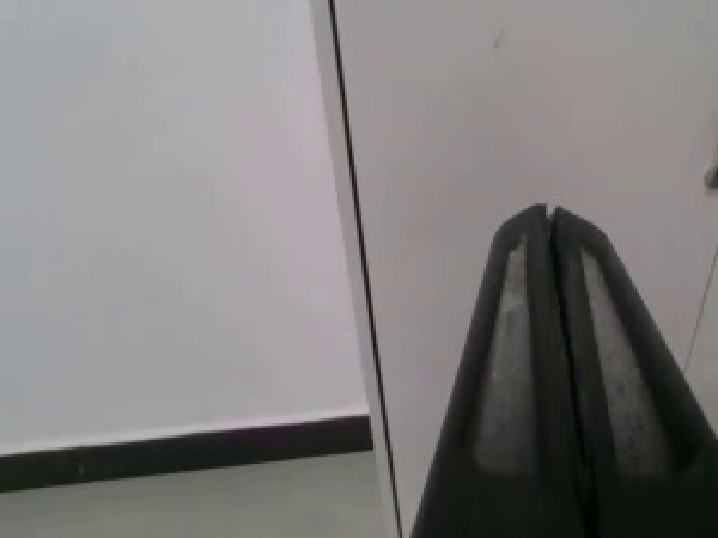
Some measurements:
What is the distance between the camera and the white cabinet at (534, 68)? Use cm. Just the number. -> 42.6
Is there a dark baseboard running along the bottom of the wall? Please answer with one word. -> Yes
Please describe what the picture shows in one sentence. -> The picture shows a closed black gripper in front of a pale, flat-panelled surface, beside a white wall with a dark strip along its base and a greyish floor below.
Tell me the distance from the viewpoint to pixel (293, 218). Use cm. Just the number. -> 84.8
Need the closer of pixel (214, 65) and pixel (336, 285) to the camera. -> pixel (214, 65)
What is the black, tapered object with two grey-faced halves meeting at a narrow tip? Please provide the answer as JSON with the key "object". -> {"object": "robot gripper"}
